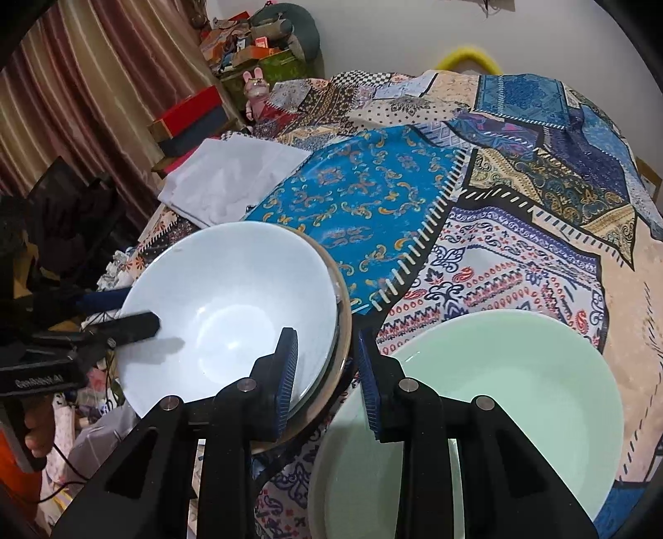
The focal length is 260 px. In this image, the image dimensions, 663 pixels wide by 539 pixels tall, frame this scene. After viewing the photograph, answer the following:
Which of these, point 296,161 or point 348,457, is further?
point 296,161

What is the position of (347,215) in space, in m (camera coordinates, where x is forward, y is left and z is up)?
(0.235, -0.022, 0.056)

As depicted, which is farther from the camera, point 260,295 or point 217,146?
point 217,146

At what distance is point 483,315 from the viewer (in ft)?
0.40

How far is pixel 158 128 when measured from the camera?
0.66 metres

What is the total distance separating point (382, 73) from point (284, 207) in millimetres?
806

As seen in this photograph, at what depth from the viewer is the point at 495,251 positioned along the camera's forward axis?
0.545ft

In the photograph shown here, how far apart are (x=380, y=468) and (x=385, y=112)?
55.1 cm

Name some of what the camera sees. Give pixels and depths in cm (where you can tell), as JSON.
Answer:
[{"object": "pale green bowl", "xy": [521, 373], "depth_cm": 10.6}, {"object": "yellow ring", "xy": [468, 56]}, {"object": "white bowl", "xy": [232, 307], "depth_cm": 16.8}, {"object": "pink rabbit toy", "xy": [257, 89], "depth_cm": 72.6}, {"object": "folded white cloth", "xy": [232, 178], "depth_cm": 57.8}]

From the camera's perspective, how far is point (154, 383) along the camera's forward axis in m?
0.12

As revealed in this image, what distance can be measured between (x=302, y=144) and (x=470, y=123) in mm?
434

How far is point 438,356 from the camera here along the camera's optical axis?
11.9 centimetres

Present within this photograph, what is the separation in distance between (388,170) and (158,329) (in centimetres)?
26.6

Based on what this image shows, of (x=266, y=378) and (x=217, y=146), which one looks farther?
(x=217, y=146)

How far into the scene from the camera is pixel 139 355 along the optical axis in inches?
4.82

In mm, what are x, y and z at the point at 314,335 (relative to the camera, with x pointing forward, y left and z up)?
(129, 5, -31)

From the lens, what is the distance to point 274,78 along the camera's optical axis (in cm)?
109.9

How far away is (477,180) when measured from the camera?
226 mm
